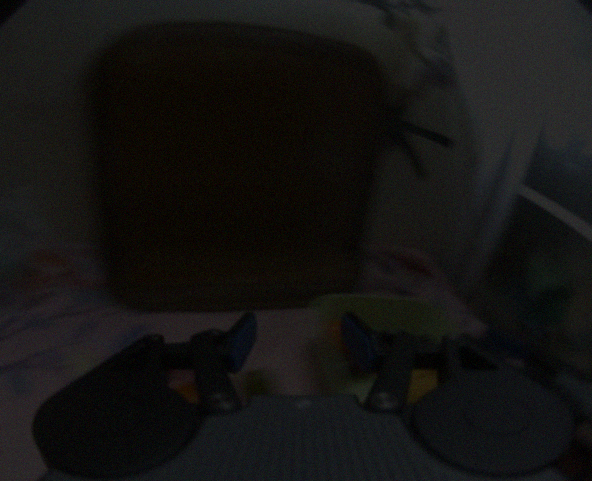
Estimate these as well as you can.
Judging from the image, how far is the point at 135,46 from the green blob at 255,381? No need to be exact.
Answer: 14 inches
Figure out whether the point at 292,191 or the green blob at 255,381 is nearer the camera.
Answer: The green blob at 255,381
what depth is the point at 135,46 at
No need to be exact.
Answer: 7 inches
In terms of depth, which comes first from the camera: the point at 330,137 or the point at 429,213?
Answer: The point at 330,137
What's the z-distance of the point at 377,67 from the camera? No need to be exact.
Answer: 12 inches
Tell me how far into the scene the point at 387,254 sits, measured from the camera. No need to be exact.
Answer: 18 inches
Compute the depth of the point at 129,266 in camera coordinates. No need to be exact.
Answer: 12 inches
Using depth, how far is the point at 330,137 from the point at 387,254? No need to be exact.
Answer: 9 inches
